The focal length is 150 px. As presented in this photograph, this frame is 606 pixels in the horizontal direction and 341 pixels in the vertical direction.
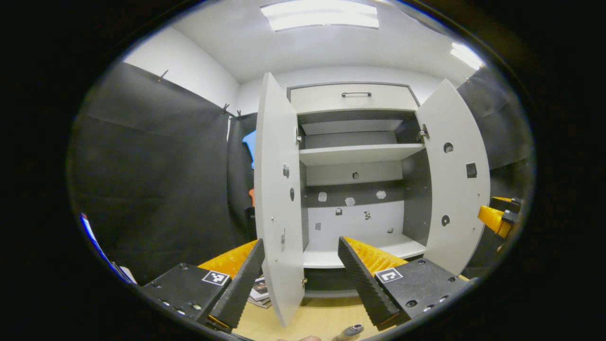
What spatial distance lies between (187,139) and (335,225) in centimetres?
96.6

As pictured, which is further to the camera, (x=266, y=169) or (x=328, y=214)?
(x=328, y=214)

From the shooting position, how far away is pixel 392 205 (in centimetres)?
62.2

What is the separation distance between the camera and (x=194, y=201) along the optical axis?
0.69 metres

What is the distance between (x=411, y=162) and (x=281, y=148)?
1.834 ft

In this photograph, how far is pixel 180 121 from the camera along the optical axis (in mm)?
612

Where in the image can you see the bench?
[312,317]

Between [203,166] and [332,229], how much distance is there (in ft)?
2.75

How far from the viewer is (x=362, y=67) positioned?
1487 millimetres

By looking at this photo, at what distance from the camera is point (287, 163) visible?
0.35 meters

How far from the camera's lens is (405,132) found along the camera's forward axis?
1.769ft

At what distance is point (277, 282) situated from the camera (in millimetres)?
211

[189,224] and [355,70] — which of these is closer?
[189,224]

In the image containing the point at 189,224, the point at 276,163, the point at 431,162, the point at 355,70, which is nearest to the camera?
the point at 276,163

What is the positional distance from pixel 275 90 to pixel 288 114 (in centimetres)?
11.1

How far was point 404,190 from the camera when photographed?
0.61 metres

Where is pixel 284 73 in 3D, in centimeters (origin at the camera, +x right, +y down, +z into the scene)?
(-24.0, -156.3, 165.1)

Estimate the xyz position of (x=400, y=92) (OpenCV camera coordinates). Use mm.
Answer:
(409, -381, 436)
